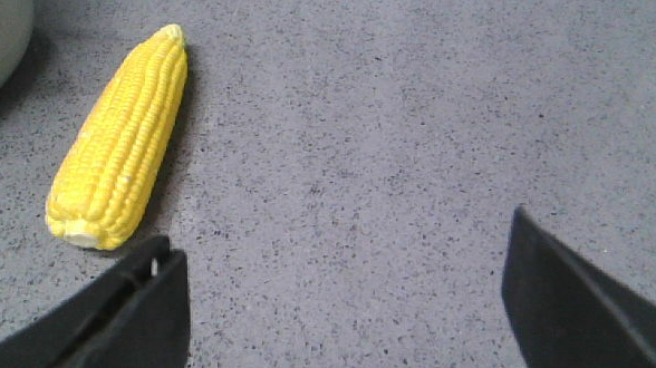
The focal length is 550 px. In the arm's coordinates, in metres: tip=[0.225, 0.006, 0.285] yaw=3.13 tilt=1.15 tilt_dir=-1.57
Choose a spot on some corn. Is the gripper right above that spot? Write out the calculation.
Corn: pixel (122, 145)
Spot straight below the gripper: below the image
Gap right in the image ≈ -0.129 m
Gap up in the image ≈ 0.154 m
Image right, in the arm's axes = (cos(yaw), sin(yaw)) = (cos(3.13), sin(3.13)) = (-1.000, 0.012)
Image up, in the arm's axes = (-sin(yaw), cos(yaw)) = (-0.012, -1.000)
Move = gap right * image right + gap up * image up = -0.129 * (-1.000, 0.012) + 0.154 * (-0.012, -1.000) = (0.127, -0.156) m
Target = tip + move = (0.225, 0.006) + (0.127, -0.156) = (0.352, -0.150) m
Distance to move = sqrt(0.127^2 + (-0.156)^2) = 0.201 m
Lined up (within 0.02 m)? 0.201 >= 0.02, so no
